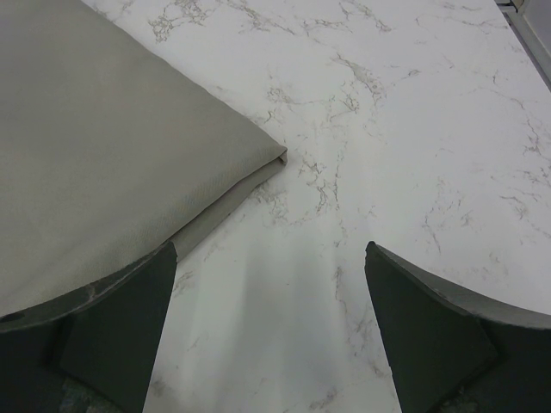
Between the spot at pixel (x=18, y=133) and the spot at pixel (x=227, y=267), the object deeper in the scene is the spot at pixel (x=18, y=133).
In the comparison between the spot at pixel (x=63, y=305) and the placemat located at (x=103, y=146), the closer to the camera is the spot at pixel (x=63, y=305).
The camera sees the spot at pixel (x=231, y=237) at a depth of 0.231 m.
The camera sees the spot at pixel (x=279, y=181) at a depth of 0.254 m.
